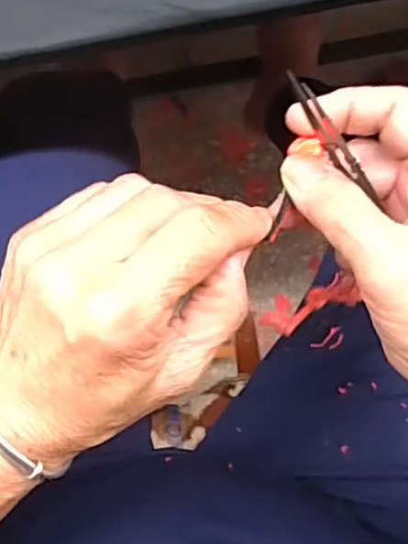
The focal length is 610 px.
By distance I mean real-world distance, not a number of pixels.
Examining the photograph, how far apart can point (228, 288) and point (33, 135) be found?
2.149 ft

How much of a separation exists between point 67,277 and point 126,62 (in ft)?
2.865

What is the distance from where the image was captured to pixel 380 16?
1.023 meters

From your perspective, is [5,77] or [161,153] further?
[161,153]

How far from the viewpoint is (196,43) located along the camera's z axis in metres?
0.975

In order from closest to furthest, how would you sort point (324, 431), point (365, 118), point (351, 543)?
point (365, 118), point (351, 543), point (324, 431)

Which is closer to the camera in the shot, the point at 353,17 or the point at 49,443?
the point at 49,443

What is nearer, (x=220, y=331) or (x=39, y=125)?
(x=220, y=331)

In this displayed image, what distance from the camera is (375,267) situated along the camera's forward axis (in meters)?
0.222

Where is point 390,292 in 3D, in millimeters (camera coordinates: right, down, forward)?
(65, 7, 221)

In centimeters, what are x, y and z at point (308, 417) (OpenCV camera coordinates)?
(6.7, 9.3, 40.4)

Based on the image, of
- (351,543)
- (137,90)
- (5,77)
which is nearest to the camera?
(351,543)

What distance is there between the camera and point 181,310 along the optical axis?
0.231 metres

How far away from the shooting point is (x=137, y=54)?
981 millimetres

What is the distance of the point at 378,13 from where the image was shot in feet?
3.350

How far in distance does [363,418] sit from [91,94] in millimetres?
565

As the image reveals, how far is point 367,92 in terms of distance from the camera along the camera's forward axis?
0.806 feet

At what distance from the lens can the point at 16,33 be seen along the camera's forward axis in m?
0.268

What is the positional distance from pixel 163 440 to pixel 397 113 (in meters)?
0.316

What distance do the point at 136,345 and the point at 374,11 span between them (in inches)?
39.47

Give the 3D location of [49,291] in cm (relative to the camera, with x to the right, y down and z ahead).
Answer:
(-4.8, 0.6, 18.9)

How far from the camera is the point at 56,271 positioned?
0.191m

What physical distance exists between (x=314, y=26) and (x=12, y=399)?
66.9 centimetres
